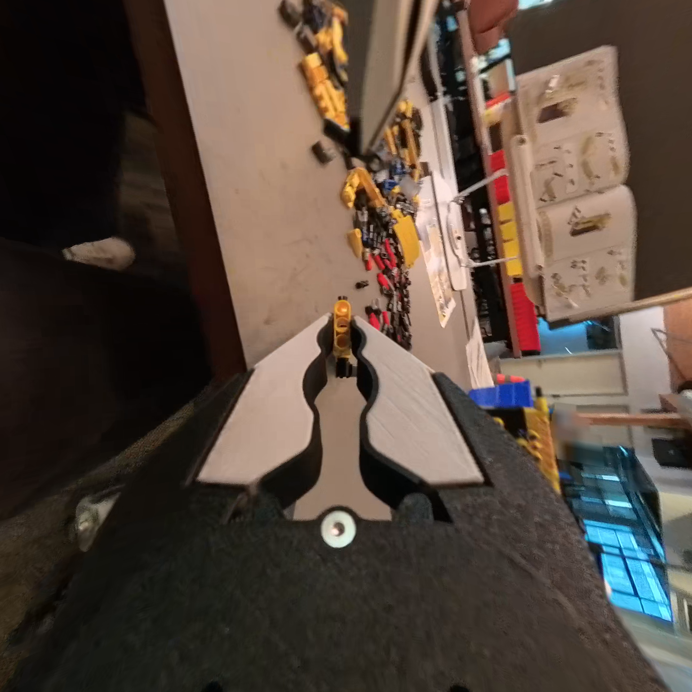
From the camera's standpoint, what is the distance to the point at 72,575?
1.962 ft

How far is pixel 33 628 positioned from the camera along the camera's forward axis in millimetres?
540

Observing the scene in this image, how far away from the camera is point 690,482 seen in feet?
15.841

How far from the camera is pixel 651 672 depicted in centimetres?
4.1

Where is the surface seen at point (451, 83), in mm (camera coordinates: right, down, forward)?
(599, -1494, 1650)

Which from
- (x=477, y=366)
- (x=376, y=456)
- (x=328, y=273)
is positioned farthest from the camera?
(x=477, y=366)

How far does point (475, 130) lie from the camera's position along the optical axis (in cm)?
171.4

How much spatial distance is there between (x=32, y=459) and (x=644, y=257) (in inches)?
28.29

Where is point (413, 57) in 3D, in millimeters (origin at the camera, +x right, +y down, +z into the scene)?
(25, -107, 108)

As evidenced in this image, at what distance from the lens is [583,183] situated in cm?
43.7

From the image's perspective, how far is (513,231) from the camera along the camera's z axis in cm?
163.5

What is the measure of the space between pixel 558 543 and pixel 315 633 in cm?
4.6

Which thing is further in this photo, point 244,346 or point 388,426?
point 244,346

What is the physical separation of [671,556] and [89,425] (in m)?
7.812

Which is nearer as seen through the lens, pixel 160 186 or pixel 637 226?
pixel 637 226

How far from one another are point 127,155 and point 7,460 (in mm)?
968

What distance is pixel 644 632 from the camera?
4.785 m

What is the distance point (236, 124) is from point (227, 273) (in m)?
0.085

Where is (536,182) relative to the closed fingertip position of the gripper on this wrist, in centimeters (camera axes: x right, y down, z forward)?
(29.1, -23.6, 29.1)

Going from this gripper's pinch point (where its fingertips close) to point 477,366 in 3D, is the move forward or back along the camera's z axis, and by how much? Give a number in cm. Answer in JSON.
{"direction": "forward", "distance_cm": 53.9}

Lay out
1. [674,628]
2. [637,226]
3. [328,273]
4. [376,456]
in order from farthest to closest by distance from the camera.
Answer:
1. [674,628]
2. [637,226]
3. [328,273]
4. [376,456]

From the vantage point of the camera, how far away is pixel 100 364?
157 millimetres

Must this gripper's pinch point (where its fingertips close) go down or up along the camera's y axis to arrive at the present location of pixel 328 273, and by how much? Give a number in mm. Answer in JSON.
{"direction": "up", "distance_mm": 39}

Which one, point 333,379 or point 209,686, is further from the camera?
point 333,379

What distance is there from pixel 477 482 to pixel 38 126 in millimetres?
166

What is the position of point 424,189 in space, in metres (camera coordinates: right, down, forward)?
(0.129, -0.257, 0.477)

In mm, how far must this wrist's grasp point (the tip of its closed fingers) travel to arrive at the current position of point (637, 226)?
556
